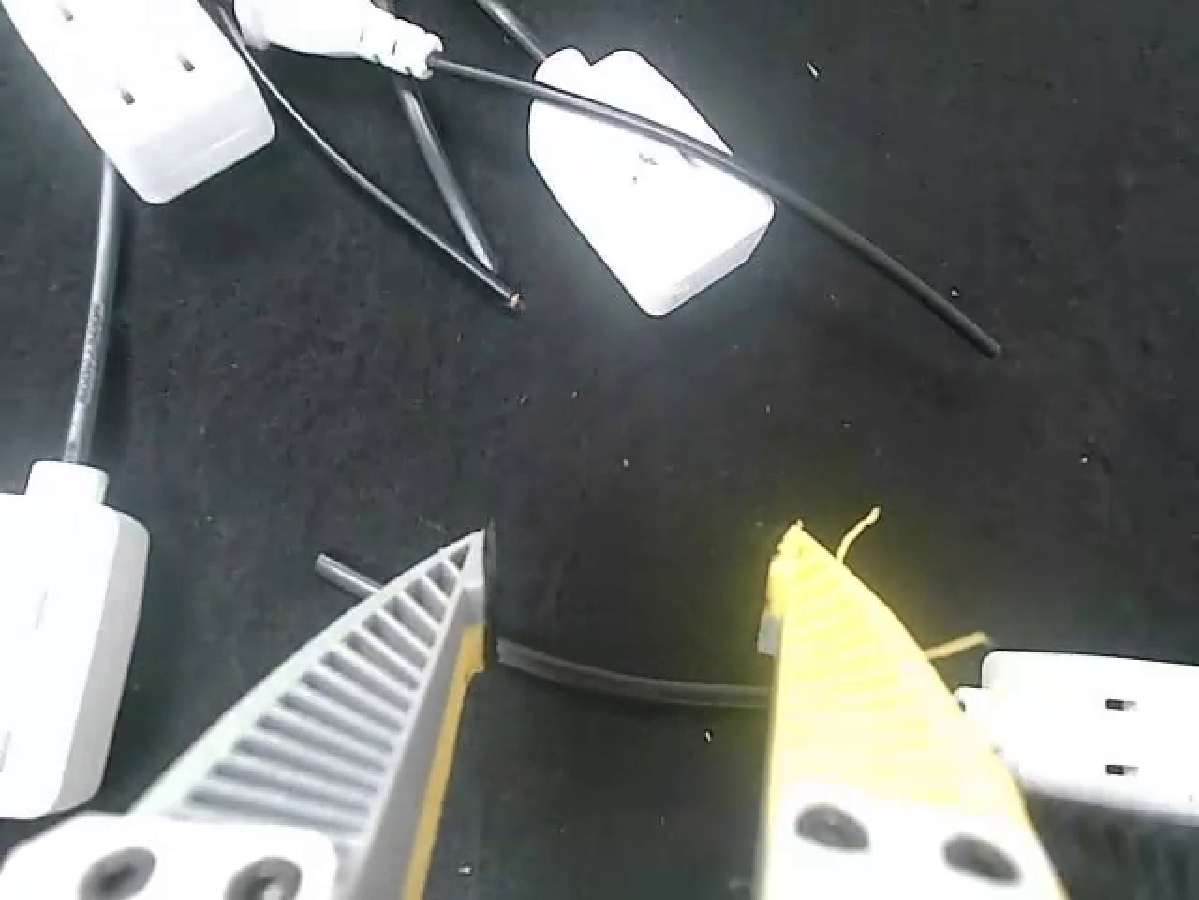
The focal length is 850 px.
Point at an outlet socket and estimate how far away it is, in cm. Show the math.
Location: (1098, 720)
Endpoints: (1072, 802), (1088, 655)
Size in pixels = √((1088 - 1072)² + (802 - 655)²) = 148 px
Physical size ≈ 2.7 cm
Distance from the camera = focal length · physical size / size in pixels = 850 · 2.7 / 148 = 15.5 cm
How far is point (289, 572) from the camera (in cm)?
16.0
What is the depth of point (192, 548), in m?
0.158
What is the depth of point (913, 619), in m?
0.175
